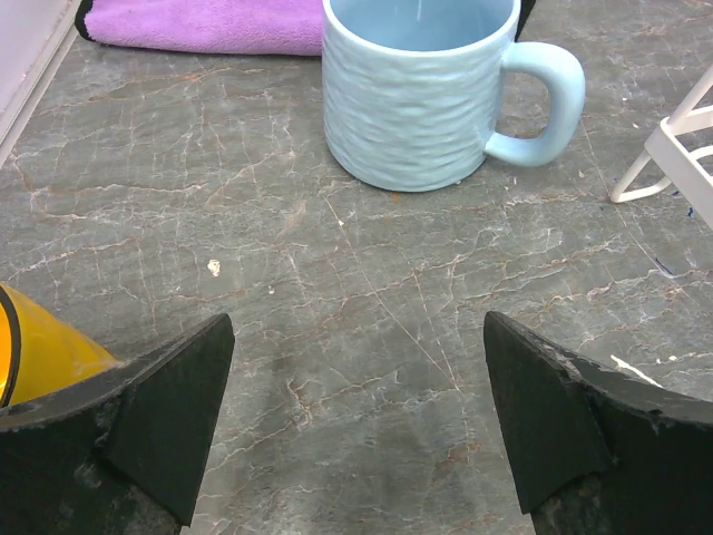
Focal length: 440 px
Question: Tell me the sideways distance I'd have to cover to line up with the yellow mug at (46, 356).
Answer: 9.5 cm to the left

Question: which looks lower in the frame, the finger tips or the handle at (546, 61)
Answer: The finger tips

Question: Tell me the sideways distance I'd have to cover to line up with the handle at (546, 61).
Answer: 8.3 cm to the right

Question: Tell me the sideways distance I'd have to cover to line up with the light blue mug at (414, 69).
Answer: 2.5 cm to the right

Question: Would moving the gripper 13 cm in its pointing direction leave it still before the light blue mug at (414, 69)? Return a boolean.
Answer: False

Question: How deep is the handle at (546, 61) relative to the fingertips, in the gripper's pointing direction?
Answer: 10.7 cm

